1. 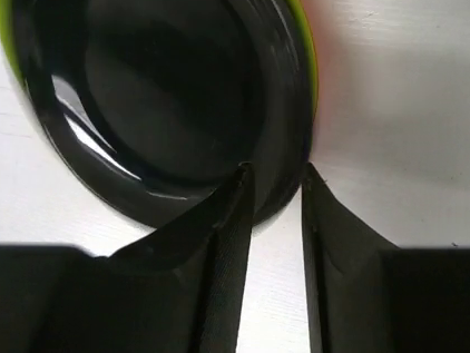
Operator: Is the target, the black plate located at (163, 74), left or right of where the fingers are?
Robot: left
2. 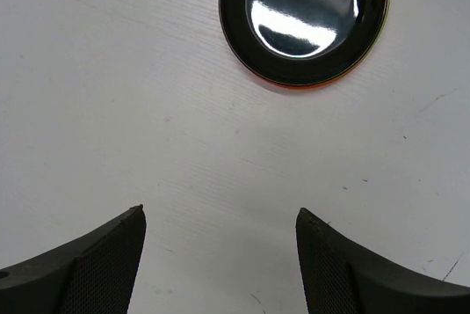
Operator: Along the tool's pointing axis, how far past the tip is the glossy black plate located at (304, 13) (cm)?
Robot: 24.4
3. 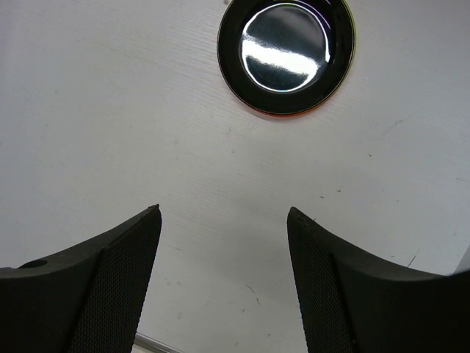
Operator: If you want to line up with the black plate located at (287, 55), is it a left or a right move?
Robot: right
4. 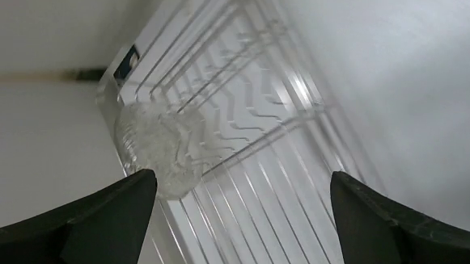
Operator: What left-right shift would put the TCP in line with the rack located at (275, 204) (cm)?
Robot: right: 3.6
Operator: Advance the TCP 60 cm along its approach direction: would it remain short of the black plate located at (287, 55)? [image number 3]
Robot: no
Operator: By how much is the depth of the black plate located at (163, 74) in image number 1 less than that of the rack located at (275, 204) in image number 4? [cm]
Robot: 25.3
